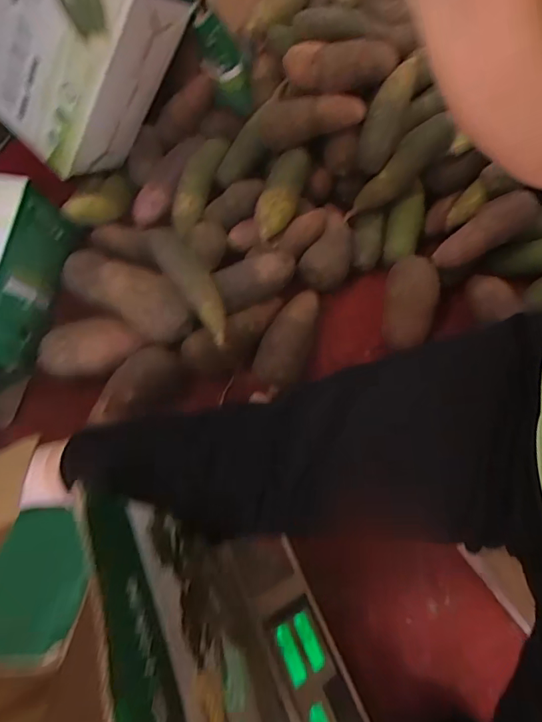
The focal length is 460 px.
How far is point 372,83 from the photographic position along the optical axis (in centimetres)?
69.9

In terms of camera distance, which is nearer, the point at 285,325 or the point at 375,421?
the point at 375,421

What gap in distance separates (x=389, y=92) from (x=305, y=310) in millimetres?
379

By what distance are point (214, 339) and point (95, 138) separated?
0.44 meters

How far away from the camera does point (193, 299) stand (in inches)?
27.19

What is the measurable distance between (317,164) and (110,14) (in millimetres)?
376

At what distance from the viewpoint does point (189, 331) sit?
2.303 feet

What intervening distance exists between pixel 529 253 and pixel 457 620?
0.56m

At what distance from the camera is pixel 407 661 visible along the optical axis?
0.58 meters

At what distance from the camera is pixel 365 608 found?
0.61 m

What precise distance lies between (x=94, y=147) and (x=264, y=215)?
13.78 inches

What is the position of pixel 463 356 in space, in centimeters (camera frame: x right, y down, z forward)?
(18.3, -0.6, 41.4)

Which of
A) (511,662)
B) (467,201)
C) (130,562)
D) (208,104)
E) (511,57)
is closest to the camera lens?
(511,57)

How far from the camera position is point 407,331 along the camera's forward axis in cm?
67.4

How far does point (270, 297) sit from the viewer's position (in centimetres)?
73.0

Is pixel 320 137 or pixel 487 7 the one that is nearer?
pixel 487 7

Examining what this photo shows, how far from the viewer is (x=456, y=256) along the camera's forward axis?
0.68m

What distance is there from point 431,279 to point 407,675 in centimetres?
52.7

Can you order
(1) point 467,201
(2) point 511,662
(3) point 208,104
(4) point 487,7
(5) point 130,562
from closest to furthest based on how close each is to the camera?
(4) point 487,7, (5) point 130,562, (2) point 511,662, (1) point 467,201, (3) point 208,104

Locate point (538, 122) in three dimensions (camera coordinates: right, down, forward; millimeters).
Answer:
(157, -140, 242)

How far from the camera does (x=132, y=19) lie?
0.64 m

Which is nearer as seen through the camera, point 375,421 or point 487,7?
point 487,7

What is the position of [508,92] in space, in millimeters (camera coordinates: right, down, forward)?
(128, -146, 224)
